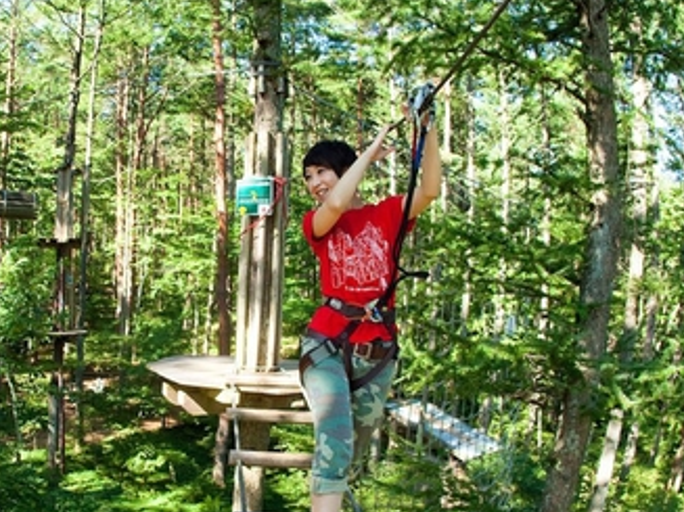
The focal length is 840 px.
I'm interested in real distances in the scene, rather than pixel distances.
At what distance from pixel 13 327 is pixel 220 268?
549cm

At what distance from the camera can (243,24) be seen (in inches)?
472

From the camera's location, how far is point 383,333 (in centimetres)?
301

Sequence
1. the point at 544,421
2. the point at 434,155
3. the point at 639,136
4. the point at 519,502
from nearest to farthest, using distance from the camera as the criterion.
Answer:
the point at 434,155, the point at 519,502, the point at 639,136, the point at 544,421

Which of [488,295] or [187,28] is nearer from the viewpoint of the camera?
[488,295]

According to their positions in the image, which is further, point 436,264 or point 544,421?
point 544,421

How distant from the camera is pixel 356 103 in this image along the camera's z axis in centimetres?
1815

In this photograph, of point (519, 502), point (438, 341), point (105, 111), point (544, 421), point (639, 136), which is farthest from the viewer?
point (105, 111)

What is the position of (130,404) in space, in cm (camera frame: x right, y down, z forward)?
(-417, 294, 1616)

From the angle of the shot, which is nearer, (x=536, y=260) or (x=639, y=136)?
(x=536, y=260)

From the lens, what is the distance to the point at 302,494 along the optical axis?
1294cm

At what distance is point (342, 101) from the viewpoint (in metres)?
18.1

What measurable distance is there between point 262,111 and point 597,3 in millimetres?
2607

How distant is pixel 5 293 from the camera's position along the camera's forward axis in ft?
30.6

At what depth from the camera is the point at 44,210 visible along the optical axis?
915 inches

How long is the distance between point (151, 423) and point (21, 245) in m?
7.09

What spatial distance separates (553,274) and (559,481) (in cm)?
158

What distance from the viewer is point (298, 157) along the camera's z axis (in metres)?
24.0

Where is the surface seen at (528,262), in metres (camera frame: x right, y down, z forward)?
(1.23, 0.05, 5.98)

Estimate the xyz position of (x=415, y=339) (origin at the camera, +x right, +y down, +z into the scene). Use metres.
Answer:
(0.57, 0.68, 6.96)

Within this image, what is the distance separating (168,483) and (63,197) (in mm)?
5546

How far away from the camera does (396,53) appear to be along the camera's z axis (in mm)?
5748

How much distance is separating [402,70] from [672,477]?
17.7 metres
